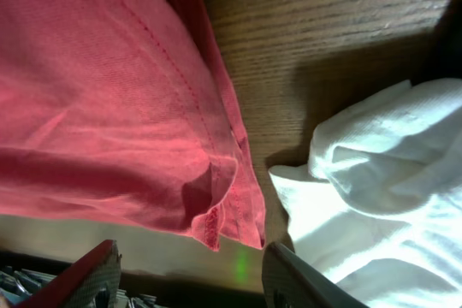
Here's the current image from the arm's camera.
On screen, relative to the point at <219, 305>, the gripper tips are higher.
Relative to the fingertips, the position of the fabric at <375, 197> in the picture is higher.
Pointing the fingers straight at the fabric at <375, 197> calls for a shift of 6.3 cm right and 1.8 cm up.
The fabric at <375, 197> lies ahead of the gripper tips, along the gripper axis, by 0.8 cm.
